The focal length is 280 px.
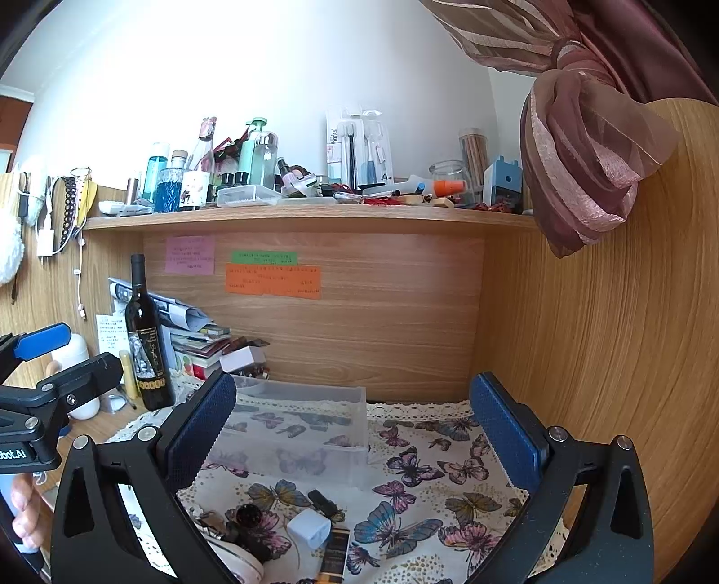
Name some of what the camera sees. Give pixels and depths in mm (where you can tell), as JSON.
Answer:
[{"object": "empty clear plastic bin", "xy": [296, 426]}, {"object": "small black stick", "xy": [321, 498], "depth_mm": 270}, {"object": "curtain", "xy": [584, 157]}, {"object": "butterfly-print cloth", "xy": [422, 471], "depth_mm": 327}, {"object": "dark wine bottle", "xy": [146, 338], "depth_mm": 382}, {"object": "white plug adapter", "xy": [308, 530], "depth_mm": 194}]

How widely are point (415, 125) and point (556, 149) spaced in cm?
44.4

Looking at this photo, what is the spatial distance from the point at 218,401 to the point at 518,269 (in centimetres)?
40.5

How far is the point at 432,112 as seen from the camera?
47.9 centimetres

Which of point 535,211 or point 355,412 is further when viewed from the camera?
point 355,412

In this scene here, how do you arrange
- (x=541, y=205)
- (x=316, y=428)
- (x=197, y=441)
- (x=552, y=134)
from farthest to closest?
(x=316, y=428) → (x=541, y=205) → (x=552, y=134) → (x=197, y=441)

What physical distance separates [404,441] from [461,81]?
2.463 ft

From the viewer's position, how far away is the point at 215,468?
11.55 inches

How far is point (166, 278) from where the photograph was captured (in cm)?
56.0

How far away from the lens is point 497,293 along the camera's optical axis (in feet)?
1.42

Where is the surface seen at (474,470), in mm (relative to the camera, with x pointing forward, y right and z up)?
(317, 176, -250)

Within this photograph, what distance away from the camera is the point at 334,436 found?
16.19 inches

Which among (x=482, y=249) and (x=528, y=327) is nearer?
(x=528, y=327)

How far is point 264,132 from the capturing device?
402 millimetres

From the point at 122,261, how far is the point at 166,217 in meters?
0.32

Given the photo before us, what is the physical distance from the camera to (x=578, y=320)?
215 mm

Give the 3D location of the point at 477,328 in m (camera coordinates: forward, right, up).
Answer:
(0.516, 0.249, -0.061)

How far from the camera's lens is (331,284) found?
536 millimetres
